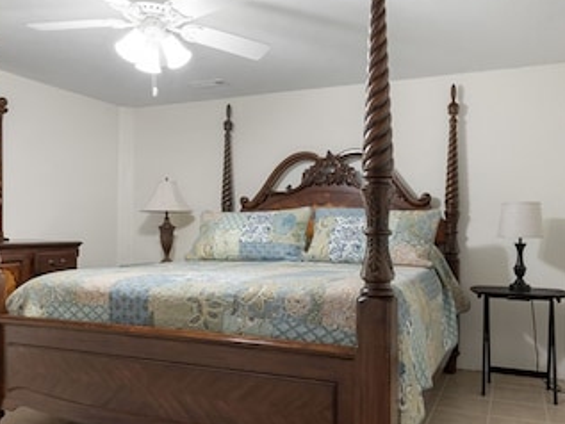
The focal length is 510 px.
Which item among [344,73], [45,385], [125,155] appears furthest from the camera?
[125,155]

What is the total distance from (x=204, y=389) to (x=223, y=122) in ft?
10.5

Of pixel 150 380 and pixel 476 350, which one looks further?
pixel 476 350

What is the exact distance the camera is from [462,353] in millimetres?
3850

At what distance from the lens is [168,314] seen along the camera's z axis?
84.8 inches

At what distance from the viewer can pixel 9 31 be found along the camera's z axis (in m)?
3.25

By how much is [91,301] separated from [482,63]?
10.0ft

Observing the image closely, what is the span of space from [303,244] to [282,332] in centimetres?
180

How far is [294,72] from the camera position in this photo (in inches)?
156

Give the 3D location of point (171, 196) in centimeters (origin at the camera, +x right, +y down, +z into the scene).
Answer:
(-99, -13, 468)

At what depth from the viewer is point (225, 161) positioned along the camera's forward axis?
461 cm

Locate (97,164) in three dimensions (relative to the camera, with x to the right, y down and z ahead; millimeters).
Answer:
(-1754, -437, 4969)

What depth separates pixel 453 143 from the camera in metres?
3.81

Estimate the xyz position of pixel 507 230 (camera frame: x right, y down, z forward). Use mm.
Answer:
(1475, 127, 3302)

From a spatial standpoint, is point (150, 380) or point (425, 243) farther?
point (425, 243)

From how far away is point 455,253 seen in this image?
12.5 feet

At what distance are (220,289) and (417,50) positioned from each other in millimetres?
2267

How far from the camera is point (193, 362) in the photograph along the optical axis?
6.64 ft

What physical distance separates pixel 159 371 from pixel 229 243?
1707mm

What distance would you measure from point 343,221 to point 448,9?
1500mm

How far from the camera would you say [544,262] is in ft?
12.0

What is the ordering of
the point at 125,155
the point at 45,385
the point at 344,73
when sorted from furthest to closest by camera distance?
1. the point at 125,155
2. the point at 344,73
3. the point at 45,385

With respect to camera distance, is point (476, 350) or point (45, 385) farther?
point (476, 350)
